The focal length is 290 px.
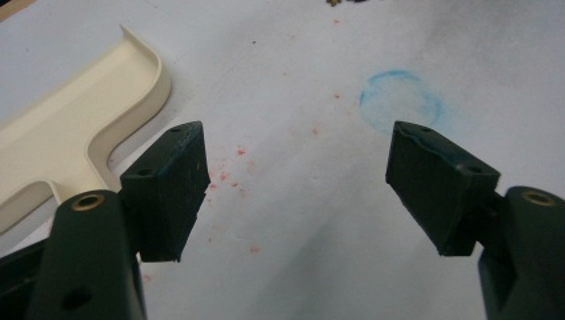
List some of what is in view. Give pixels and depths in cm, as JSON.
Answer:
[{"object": "dustpan", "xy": [73, 126], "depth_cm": 20.9}]

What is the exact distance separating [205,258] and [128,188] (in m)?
0.082

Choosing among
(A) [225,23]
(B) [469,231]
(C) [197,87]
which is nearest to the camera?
(B) [469,231]

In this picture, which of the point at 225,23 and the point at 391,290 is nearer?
the point at 391,290

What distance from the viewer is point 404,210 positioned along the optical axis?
0.458 feet

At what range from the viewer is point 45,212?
17.6 cm

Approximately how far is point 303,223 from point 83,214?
0.320 feet

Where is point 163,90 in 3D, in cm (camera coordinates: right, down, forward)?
(-8.0, -4.7, 19.5)

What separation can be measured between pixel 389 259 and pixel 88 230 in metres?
0.117

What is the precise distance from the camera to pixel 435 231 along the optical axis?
0.271 ft

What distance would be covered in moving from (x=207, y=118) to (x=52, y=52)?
0.190 meters

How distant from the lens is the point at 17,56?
269 mm

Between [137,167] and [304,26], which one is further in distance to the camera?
[304,26]

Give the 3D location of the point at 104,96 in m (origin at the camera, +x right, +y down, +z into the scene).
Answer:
(-0.135, -0.048, 0.219)

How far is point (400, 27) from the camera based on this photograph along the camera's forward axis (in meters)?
0.199

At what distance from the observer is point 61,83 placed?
234mm

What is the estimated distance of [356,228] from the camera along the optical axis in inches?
5.50

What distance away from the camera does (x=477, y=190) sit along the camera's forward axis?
72mm
